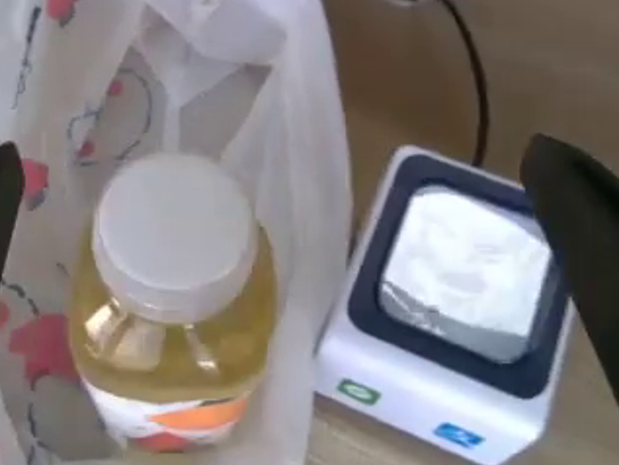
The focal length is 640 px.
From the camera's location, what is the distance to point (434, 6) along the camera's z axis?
1.393 feet

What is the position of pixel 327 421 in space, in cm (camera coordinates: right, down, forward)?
(0.6, 8.4, 29.5)

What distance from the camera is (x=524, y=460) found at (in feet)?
0.993

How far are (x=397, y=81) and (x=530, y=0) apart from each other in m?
0.132

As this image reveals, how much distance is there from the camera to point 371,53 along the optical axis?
394mm

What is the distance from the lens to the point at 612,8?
17.91 inches

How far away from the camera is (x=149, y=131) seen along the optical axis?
1.191 ft

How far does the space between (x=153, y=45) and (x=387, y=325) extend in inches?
8.93

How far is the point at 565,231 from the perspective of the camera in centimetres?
11.2

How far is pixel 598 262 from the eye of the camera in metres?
0.103

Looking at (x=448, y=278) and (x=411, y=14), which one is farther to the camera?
(x=411, y=14)

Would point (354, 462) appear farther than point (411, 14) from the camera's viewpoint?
No

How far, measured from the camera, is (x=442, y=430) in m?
0.284

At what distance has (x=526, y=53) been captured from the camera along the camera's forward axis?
418 millimetres

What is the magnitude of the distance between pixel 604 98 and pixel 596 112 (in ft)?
0.044

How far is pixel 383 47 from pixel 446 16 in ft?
0.182

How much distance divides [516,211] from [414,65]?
13.7cm

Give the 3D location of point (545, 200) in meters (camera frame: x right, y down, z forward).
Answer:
(0.041, -0.006, 0.119)

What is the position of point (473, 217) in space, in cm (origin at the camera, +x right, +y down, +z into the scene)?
(7.0, -0.7, 29.2)

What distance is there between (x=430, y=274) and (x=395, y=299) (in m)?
0.019
